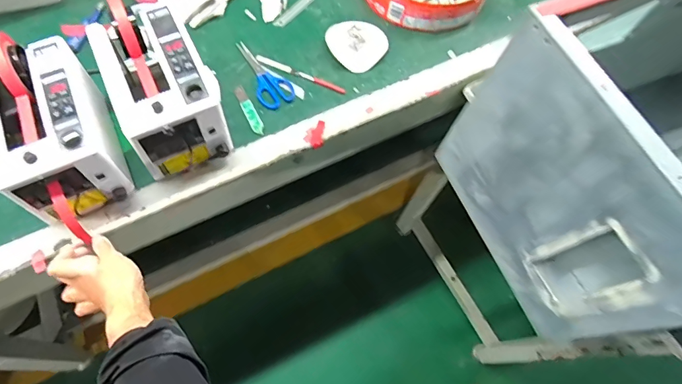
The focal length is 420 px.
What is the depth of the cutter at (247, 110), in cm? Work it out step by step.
Opposite edges: (237, 86), (262, 135)
True size across the view ≈ 9.6 cm
Size in the image = √((262 − 237)² + (135 − 86)²) = 55 px
Depth = focal length × true size ÷ size in the image = 420 × 9.6 ÷ 55 = 73.3 cm
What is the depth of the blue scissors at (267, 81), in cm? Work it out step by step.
Opposite edges: (238, 48), (296, 96)
True size across the view ≈ 13.9 cm
Size in the image = √((296 − 238)² + (96 − 48)²) = 75 px
Depth = focal length × true size ÷ size in the image = 420 × 13.9 ÷ 75 = 77.8 cm
